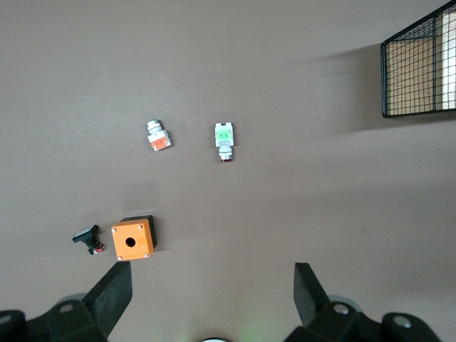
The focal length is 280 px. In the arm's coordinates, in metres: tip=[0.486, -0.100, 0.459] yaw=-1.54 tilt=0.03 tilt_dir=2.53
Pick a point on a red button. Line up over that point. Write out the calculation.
Red button: at (226, 141)
Going straight down, the gripper lands at: (229, 178)
Error right in the image ≈ -0.004 m
Error up in the image ≈ 0.083 m
Image right, in the arm's axes = (cos(yaw), sin(yaw)) = (cos(-1.54), sin(-1.54)) = (0.031, -1.000)
Image up, in the arm's axes = (-sin(yaw), cos(yaw)) = (1.000, 0.031)
Move = error right * image right + error up * image up = -0.004 * (0.031, -1.000) + 0.083 * (1.000, 0.031) = (0.083, 0.007) m
Goal = tip + move = (0.486, -0.100) + (0.083, 0.007) = (0.569, -0.093) m
Distance to move = sqrt(0.083^2 + 0.007^2) = 0.083 m
Lined up already (within 0.02 m)? 0.083 >= 0.02, so no
